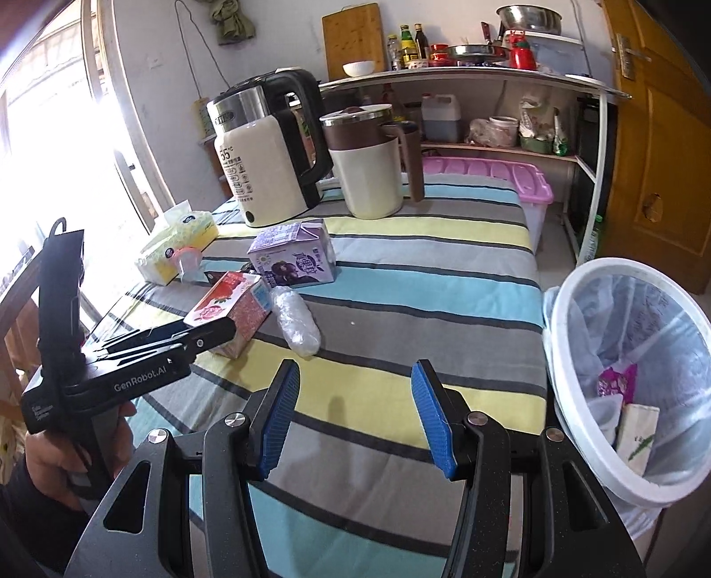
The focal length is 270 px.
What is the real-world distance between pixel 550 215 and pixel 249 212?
138.2cm

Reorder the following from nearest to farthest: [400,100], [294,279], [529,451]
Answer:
[529,451] < [294,279] < [400,100]

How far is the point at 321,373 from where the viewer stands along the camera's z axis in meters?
0.187

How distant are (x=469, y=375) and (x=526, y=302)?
8.4 cm

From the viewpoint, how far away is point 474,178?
1.227ft

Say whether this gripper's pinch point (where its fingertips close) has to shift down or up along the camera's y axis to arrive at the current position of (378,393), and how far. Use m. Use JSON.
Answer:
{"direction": "down", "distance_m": 0.024}

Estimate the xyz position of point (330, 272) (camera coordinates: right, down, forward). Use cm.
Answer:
(-2.1, -2.5, 25.2)

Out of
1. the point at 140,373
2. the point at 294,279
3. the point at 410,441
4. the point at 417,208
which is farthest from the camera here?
the point at 417,208

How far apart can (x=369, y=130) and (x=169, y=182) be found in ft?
4.303

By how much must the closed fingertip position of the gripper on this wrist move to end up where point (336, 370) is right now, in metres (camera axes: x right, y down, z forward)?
(-0.013, 0.013, 0.057)

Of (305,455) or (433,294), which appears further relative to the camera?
(433,294)

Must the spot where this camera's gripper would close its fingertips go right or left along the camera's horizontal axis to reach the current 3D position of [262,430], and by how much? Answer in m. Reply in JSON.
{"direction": "left", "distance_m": 0.029}

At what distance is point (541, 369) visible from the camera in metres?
0.147

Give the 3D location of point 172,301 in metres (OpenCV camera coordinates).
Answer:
(-0.244, 0.004, 0.309)

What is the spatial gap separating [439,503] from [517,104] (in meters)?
1.375

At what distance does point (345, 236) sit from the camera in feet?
1.042

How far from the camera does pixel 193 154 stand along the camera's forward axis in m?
1.110

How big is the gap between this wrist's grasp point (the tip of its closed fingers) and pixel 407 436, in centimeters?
5.4

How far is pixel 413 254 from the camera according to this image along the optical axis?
26.4cm

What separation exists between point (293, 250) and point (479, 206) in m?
0.239

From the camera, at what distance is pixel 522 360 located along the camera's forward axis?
0.511 ft

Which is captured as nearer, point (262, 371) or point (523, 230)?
point (262, 371)

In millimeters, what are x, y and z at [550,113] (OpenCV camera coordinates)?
(774, -728, 671)

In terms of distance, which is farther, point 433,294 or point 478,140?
point 478,140

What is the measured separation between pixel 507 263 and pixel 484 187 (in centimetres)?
18.5

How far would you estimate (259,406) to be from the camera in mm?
87

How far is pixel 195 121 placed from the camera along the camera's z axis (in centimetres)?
102.8
